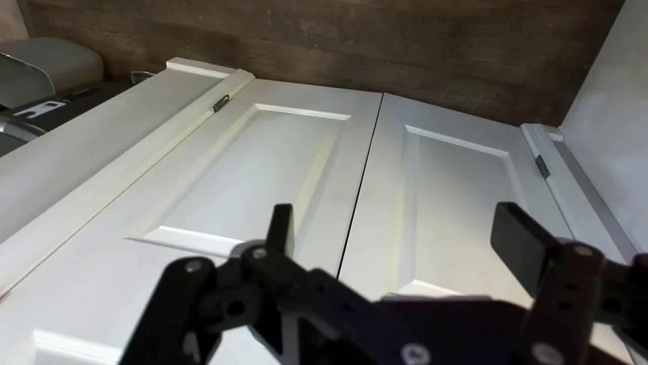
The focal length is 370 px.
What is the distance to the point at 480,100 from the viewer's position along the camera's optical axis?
120.1 centimetres

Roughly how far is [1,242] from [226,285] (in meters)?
0.690

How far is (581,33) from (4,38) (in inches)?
78.96

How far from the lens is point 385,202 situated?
2.488 ft

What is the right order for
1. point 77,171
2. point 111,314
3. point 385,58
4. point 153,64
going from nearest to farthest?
1. point 111,314
2. point 77,171
3. point 385,58
4. point 153,64

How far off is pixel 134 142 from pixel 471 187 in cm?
79.4

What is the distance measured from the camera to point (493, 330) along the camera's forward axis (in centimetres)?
8.7

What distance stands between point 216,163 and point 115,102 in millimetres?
440

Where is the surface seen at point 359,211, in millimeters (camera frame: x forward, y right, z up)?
(726, 64, -54)

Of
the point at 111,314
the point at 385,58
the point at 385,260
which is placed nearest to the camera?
the point at 111,314

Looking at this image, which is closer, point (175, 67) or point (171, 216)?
point (171, 216)

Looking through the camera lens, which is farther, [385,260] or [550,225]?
[550,225]

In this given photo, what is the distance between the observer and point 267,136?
96.8 cm

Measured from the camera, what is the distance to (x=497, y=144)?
3.507 feet

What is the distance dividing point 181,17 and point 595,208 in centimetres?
133.9

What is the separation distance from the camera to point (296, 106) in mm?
1120

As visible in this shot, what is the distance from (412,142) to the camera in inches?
39.08

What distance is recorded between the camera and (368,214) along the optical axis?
28.35 inches

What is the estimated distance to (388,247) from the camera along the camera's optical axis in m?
0.652

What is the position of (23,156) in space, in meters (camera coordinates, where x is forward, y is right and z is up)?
(0.795, -0.647, 0.057)

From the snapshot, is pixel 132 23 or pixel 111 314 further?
pixel 132 23

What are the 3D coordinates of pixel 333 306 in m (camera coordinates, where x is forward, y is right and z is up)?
(0.085, 0.002, -0.028)

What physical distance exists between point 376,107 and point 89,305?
0.897 metres
